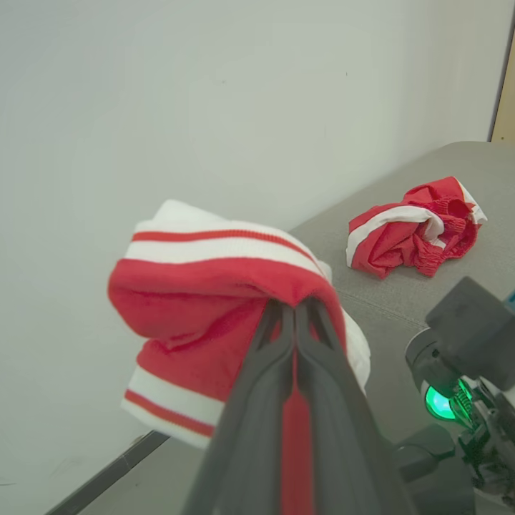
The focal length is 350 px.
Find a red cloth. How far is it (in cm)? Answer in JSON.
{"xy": [416, 233], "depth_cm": 48.8}
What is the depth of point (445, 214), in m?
0.49
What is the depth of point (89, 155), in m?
0.41
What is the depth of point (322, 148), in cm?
74.7
